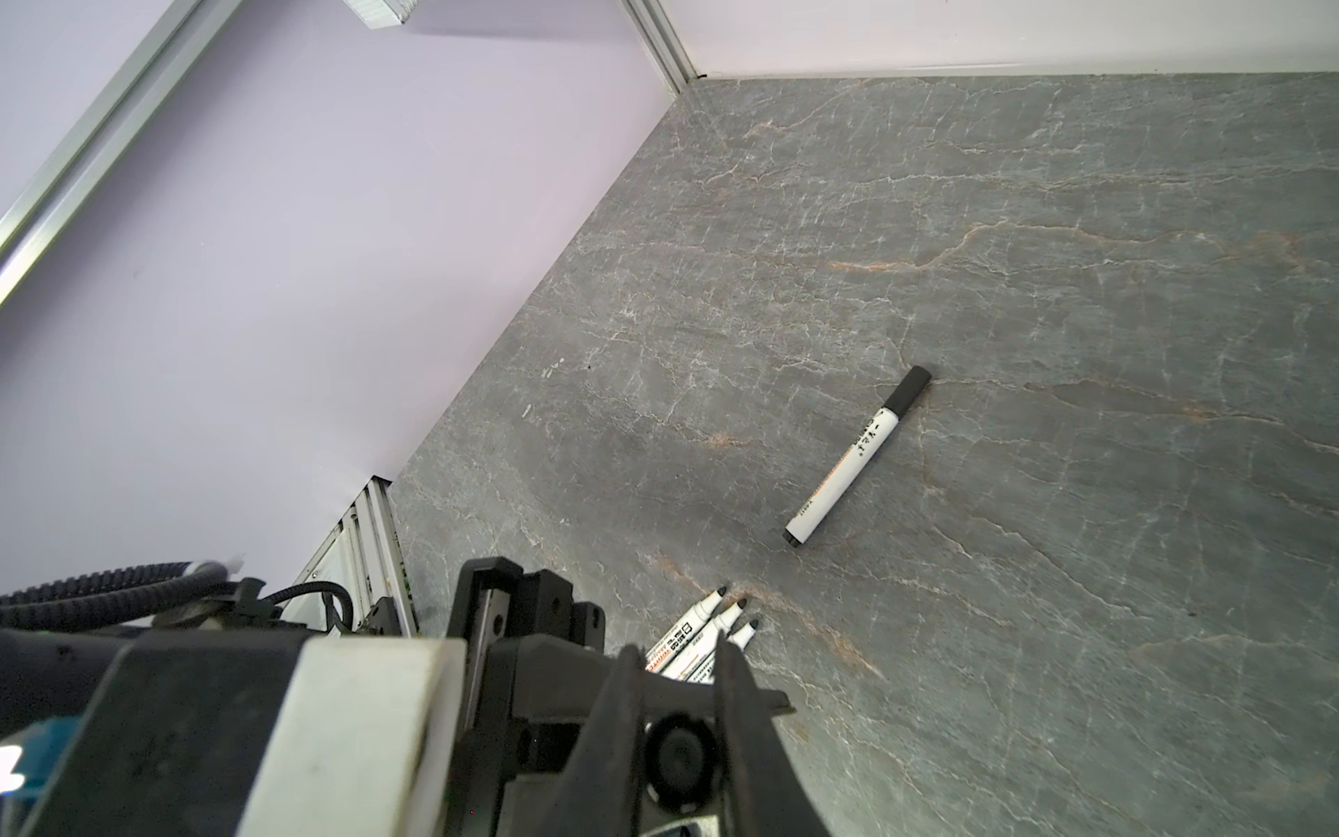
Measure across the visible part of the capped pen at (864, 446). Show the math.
Real size ~ 13.6 cm
Opposite edges: (789, 541), (925, 370)
Size in the image = sqrt((925 - 789)**2 + (541 - 370)**2) = 218 px
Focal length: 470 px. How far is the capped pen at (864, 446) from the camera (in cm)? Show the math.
Depth = focal length * real size / size in the image = 470 * 13.6 / 218 = 29.3 cm
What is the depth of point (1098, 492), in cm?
24.0
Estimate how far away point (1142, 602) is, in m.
0.215
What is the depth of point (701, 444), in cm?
38.9
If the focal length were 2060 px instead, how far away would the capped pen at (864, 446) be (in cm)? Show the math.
Depth = focal length * real size / size in the image = 2060 * 13.6 / 218 = 128.5 cm
